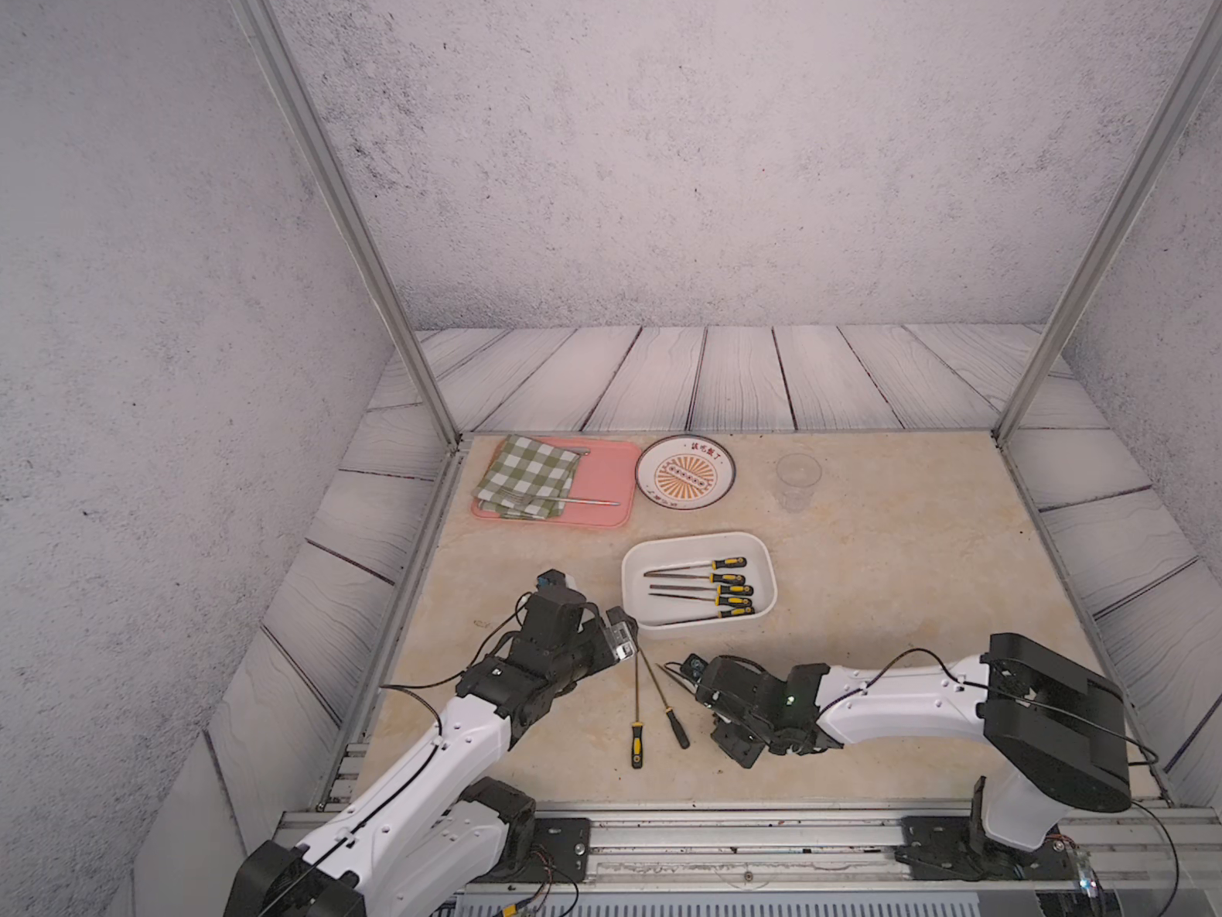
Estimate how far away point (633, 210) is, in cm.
92.2
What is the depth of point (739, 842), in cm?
75.6
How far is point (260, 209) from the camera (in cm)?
73.4
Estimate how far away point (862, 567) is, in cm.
102.8
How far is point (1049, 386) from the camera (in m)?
1.135
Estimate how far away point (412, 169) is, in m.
0.870
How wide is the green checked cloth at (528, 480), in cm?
17.3
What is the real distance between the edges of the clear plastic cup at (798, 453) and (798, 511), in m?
0.110
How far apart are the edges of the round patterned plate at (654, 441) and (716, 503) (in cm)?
19.1
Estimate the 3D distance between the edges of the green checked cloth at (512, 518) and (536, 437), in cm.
18.5
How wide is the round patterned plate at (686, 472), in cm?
18.7
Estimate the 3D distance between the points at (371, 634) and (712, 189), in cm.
91.4
